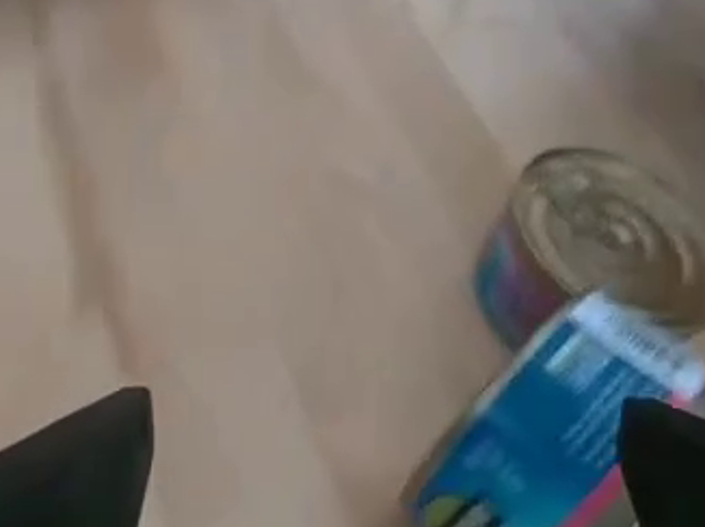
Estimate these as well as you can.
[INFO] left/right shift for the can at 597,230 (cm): right: 8.7
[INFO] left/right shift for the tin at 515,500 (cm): right: 3.2
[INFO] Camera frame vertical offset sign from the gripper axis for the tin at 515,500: down
